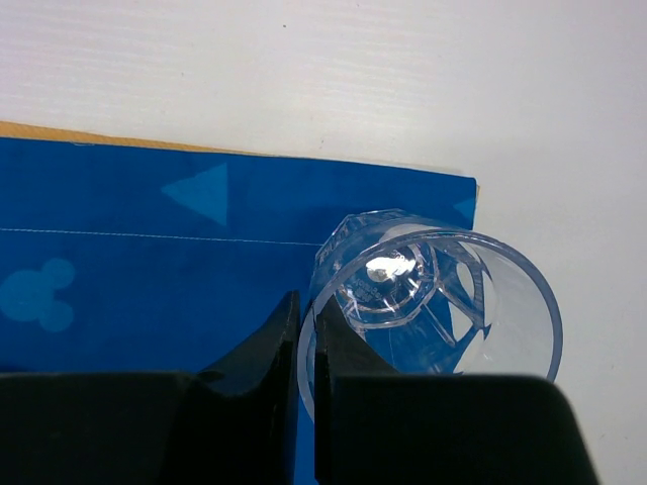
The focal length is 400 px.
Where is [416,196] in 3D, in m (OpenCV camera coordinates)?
(0.051, -0.028, 0.224)

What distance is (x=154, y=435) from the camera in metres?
0.031

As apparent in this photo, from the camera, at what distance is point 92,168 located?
192mm

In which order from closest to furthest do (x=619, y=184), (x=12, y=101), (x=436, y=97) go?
1. (x=12, y=101)
2. (x=436, y=97)
3. (x=619, y=184)

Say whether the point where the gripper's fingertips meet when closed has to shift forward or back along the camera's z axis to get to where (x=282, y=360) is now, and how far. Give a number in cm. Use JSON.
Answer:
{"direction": "back", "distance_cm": 6.6}

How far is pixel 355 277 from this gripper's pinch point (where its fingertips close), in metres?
0.060

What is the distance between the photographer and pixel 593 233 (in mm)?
253

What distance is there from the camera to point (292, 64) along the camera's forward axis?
0.680ft

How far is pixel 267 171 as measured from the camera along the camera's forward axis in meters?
0.208

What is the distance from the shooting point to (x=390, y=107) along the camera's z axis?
219 mm

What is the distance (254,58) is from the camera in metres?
0.203

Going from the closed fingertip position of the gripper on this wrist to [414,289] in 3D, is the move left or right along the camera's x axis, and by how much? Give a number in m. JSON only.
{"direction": "right", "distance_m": 0.053}

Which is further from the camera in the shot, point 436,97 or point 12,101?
point 436,97

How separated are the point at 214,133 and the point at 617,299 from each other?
0.897 ft

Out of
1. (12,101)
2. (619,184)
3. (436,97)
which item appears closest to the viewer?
(12,101)

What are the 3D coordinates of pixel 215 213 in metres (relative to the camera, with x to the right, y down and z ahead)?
(-0.056, -0.016, 0.205)

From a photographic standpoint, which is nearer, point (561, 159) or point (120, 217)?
point (120, 217)

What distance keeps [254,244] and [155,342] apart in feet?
0.238

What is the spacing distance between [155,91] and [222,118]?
0.035m

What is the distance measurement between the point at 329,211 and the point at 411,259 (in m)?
0.051

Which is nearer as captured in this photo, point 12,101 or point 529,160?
point 12,101

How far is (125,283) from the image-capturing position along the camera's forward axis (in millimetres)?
201

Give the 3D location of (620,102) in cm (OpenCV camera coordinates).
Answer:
(18.4, -8.9, 24.7)

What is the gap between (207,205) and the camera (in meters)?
0.204

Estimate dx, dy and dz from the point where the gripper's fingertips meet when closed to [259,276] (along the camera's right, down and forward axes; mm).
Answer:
(-30, -3, 64)

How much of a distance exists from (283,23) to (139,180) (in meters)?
0.109
